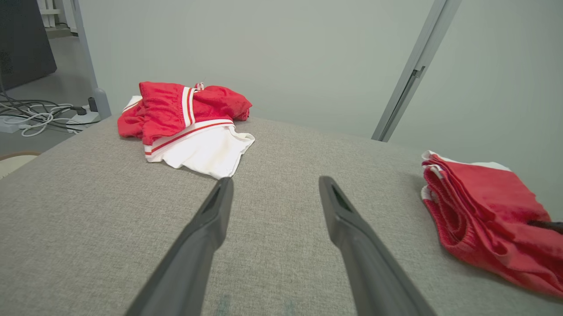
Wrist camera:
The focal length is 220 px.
The depth at the spot at (476, 40) is 566 mm.
Between the spot at (451, 70) and the spot at (202, 133), the one more in the foreground is the spot at (202, 133).
The camera is separated from the spot at (266, 274) by 176 mm.
Looking through the camera, the spot at (293, 56) is about 626 mm away.
Of the spot at (85, 157) and the spot at (45, 300), the camera is closer to the spot at (45, 300).
As the crow flies, the spot at (45, 300) to the spot at (451, 70) is 907 mm.
